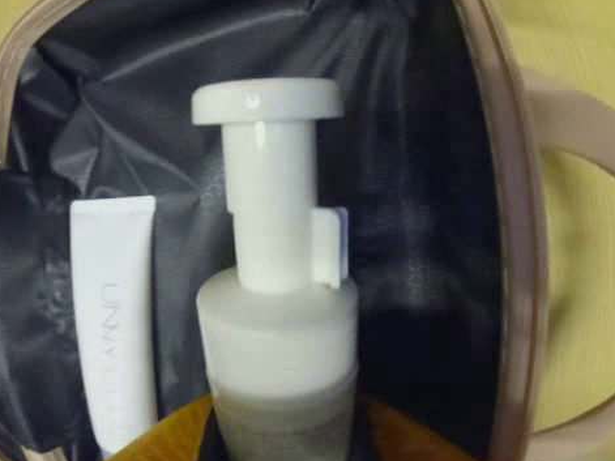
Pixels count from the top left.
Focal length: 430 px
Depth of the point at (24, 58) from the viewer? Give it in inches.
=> 7.4 in from the camera.
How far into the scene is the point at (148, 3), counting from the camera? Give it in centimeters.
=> Around 17.6 cm.
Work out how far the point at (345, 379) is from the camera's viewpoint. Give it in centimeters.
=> Close to 9.7 cm.
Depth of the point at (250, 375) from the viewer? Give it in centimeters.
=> 9.0 cm or so.
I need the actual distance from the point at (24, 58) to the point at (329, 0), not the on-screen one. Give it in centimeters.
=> Close to 17.1 cm.
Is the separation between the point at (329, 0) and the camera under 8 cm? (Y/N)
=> N
